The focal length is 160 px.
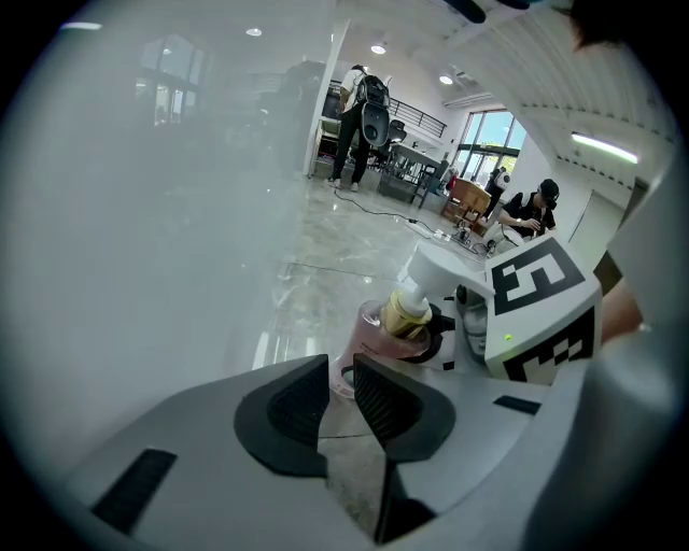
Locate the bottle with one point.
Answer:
[394, 328]

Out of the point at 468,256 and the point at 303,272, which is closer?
the point at 303,272

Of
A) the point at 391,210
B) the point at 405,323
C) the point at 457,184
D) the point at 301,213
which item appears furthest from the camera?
the point at 457,184

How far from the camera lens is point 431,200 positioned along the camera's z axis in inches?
102.47

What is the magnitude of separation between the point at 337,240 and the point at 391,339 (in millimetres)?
585

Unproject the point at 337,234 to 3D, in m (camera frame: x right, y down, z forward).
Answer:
(-0.021, -0.194, 0.714)

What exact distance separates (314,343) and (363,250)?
17.73 inches

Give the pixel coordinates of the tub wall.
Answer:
[130,215]

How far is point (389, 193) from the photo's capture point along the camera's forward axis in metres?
2.336

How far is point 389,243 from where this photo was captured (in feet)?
2.598

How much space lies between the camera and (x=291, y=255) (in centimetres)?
47.1

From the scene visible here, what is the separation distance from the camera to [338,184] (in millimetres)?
1738

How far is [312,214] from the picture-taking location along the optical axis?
2.775 ft

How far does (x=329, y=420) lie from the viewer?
0.204 m

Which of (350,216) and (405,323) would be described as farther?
(350,216)

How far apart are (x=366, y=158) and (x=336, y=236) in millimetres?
1550

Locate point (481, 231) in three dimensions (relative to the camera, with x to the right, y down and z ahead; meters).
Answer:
(2.842, -0.928, 2.657)

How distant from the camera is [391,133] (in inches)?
95.76

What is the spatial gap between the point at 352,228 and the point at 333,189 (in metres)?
1.018
